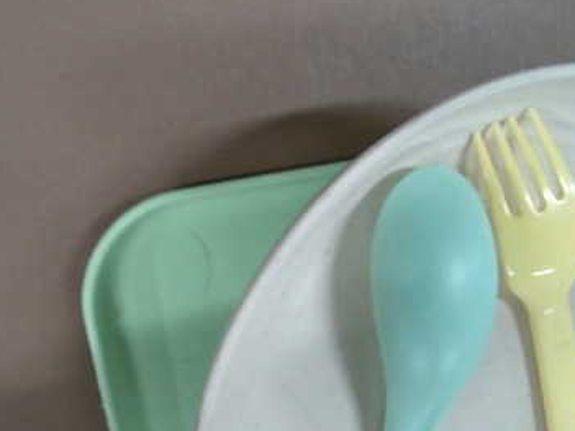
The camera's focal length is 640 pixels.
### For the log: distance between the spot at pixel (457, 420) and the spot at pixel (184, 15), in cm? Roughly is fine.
15 centimetres

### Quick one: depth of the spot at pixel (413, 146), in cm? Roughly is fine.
16 centimetres

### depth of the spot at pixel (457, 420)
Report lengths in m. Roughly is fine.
0.20 metres

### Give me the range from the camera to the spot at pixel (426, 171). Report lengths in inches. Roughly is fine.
7 inches

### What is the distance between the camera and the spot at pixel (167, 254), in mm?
204 millimetres

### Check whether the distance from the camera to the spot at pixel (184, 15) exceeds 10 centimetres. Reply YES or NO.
YES

